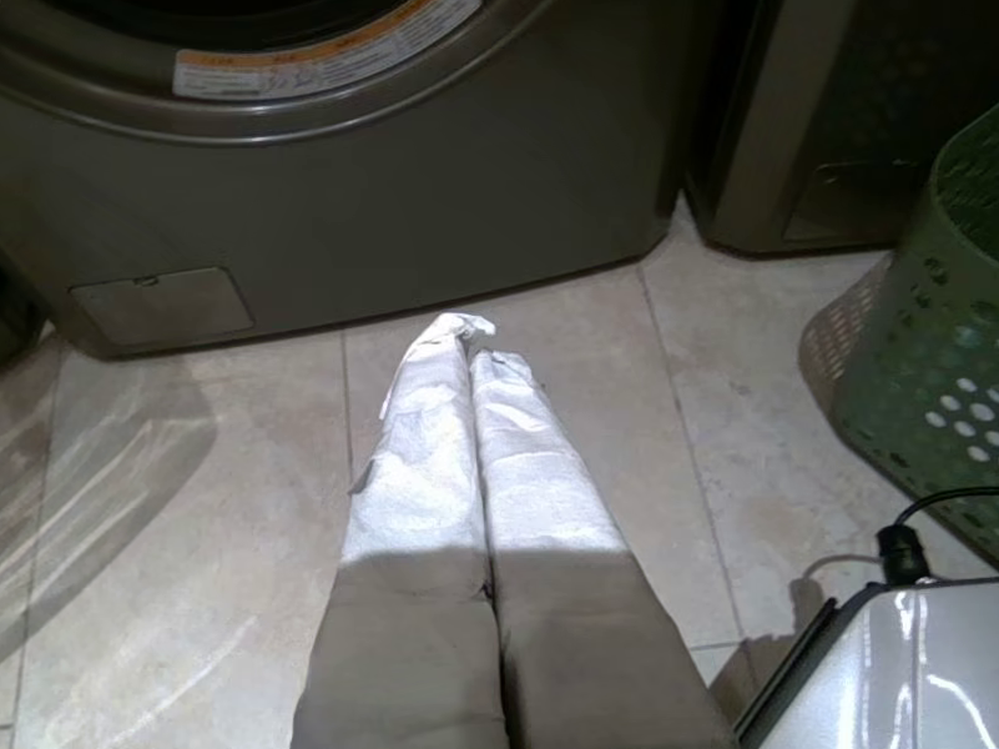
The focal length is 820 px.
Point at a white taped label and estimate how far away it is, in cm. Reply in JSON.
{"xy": [217, 75], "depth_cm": 61.6}
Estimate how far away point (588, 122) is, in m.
0.68
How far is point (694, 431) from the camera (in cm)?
77.7
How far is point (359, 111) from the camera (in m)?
0.63
